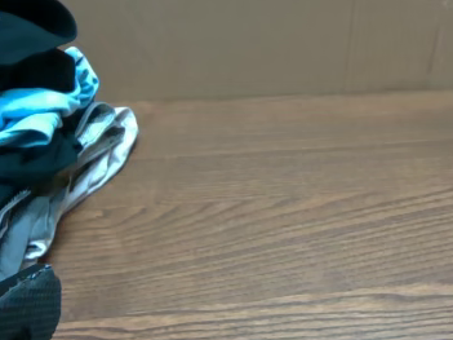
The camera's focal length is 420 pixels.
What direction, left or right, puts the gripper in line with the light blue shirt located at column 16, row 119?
left
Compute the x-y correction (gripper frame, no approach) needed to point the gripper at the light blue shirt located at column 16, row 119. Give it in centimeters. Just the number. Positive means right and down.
[-17.9, 4.8]
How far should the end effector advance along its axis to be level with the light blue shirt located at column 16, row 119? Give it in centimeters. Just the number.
20.8
